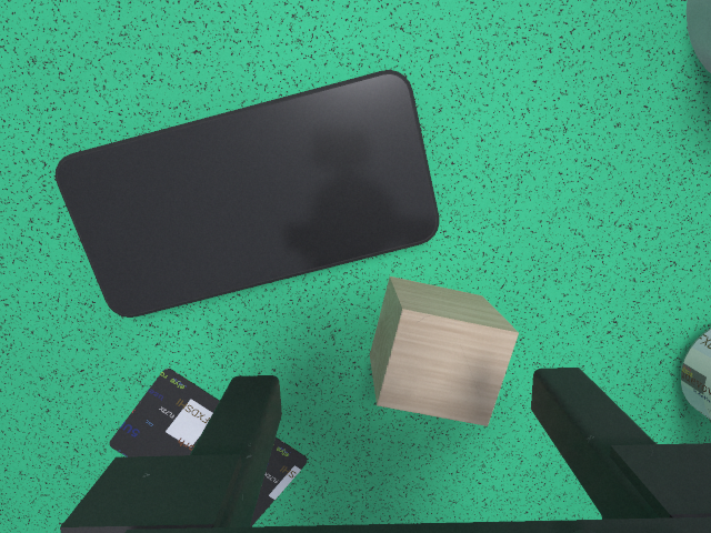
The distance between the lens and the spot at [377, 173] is 19.2 centimeters.
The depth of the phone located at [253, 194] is 19.2 centimeters.
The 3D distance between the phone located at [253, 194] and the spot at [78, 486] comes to 17.9 centimeters.
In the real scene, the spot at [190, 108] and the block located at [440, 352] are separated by 14.3 centimeters, point to point.
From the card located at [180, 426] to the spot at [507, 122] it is 21.0 centimeters.
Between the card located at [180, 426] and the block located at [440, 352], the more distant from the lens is the card.
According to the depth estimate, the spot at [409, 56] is 18.9 centimeters from the camera.
